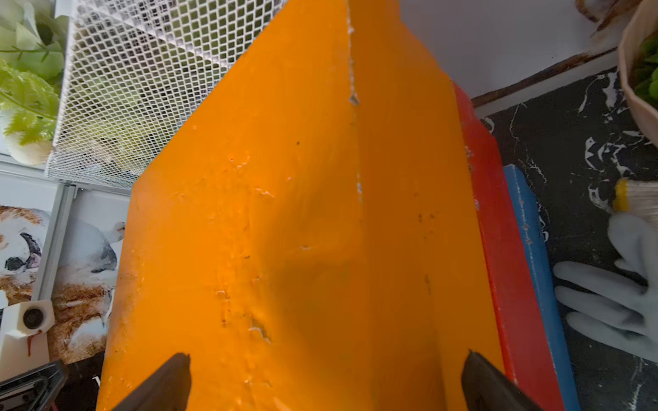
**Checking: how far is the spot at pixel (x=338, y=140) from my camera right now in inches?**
around 3.8 inches

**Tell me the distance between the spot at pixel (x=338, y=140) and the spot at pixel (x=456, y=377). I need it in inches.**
around 3.5 inches

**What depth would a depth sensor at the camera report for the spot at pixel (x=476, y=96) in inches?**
around 17.0 inches

